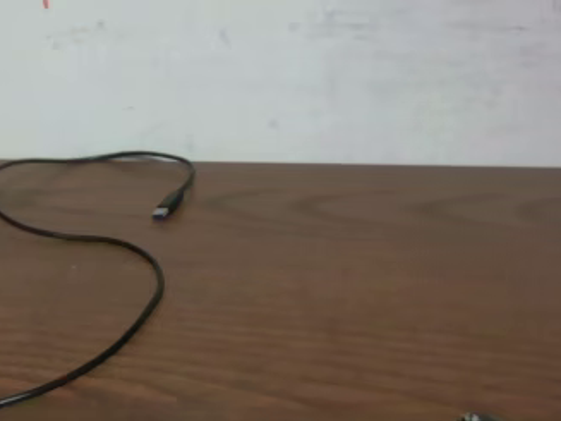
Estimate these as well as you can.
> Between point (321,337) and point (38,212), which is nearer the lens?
point (321,337)
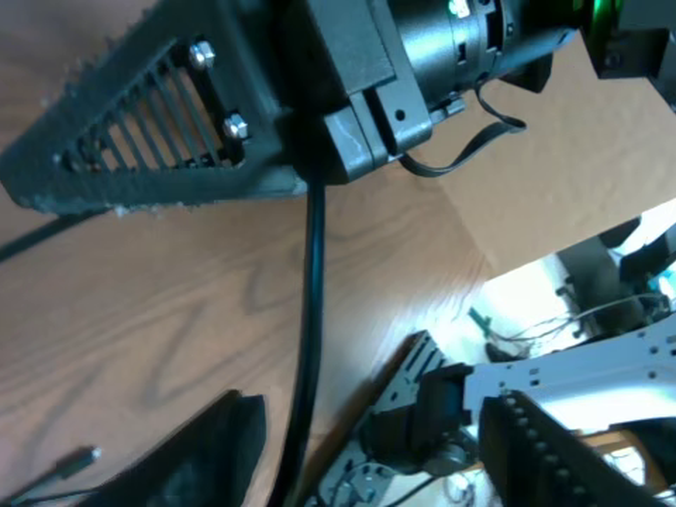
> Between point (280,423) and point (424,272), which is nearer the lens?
point (280,423)
